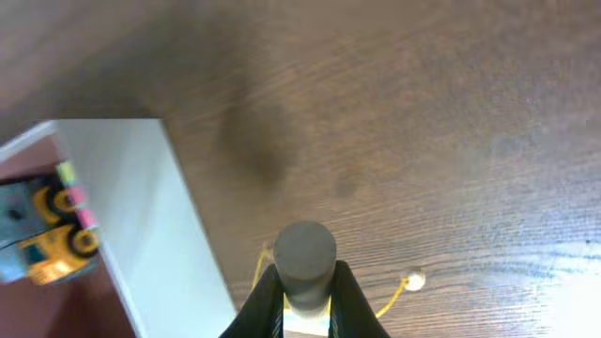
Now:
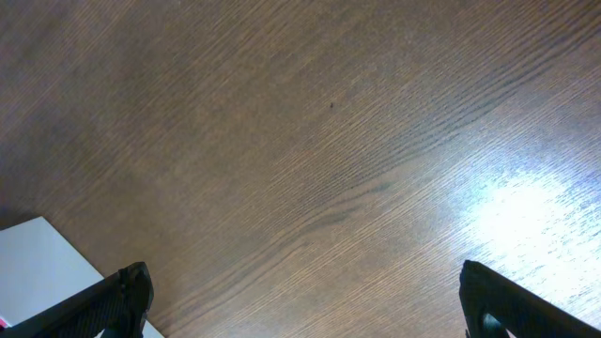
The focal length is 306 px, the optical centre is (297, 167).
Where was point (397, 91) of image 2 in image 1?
out of view
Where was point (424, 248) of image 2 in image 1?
out of view
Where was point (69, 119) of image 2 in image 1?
[232, 14]
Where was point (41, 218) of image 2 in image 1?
[157, 121]
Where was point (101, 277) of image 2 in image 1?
[195, 213]
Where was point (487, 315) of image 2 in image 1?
on the gripper
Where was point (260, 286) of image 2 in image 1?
[379, 308]
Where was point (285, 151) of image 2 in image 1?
[507, 153]
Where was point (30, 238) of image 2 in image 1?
[144, 139]
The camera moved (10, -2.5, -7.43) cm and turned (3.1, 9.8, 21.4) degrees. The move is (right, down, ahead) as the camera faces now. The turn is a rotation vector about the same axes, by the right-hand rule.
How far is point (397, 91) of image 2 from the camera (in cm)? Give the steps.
Same point in image 1: out of view, so can't triangulate
Depth: about 27.0 cm
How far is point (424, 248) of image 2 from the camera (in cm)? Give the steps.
Same point in image 1: out of view, so can't triangulate
Depth: about 29.4 cm
